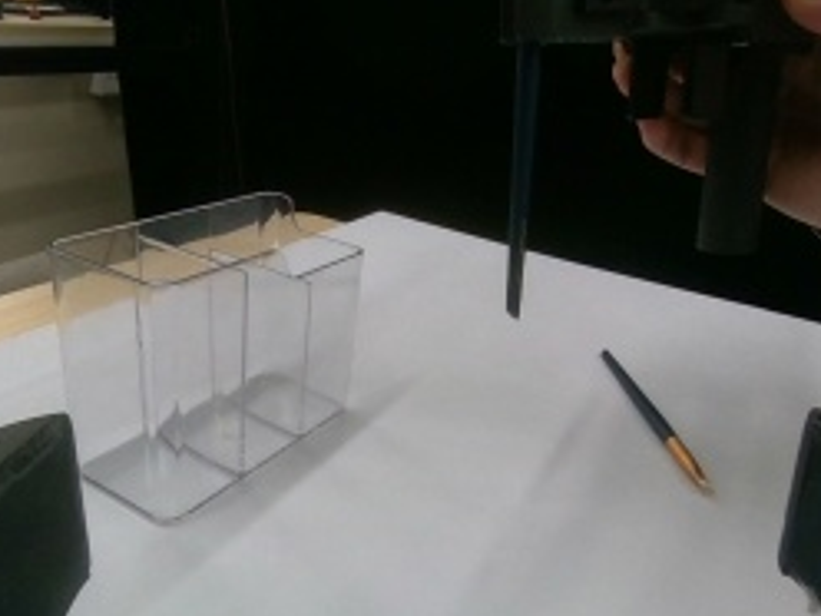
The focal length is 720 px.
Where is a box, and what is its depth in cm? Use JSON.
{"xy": [206, 349], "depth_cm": 26.3}
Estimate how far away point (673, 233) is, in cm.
87.4
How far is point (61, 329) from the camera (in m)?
0.269
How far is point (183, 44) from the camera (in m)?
1.203
